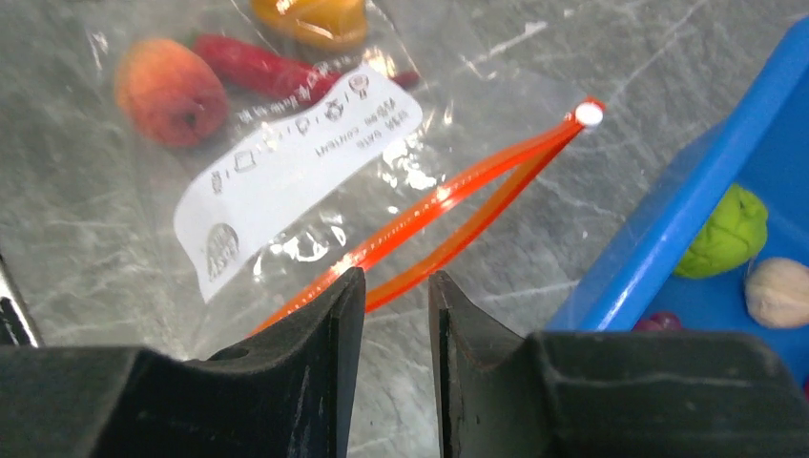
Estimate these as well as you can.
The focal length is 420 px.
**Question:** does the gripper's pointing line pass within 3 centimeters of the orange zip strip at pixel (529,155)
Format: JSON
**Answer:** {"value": false}

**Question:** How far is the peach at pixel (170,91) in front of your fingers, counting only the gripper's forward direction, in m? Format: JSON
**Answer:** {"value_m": 0.140}

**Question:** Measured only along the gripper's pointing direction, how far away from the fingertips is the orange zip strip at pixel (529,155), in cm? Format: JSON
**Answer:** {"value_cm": 8.2}

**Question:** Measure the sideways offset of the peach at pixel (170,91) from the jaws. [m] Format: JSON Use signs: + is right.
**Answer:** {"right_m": -0.141}

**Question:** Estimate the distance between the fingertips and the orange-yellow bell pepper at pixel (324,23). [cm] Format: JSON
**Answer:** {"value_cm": 21.0}

